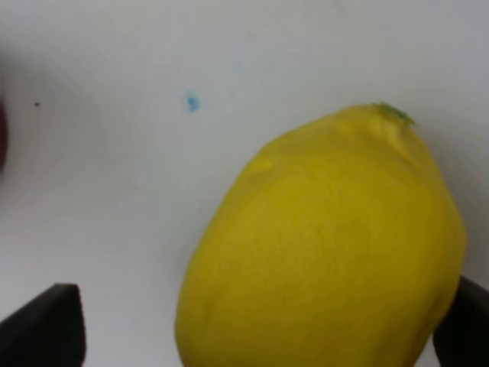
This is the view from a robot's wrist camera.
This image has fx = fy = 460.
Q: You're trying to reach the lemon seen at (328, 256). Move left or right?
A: The side of the gripper that the lemon seen at (328, 256) is on is the right.
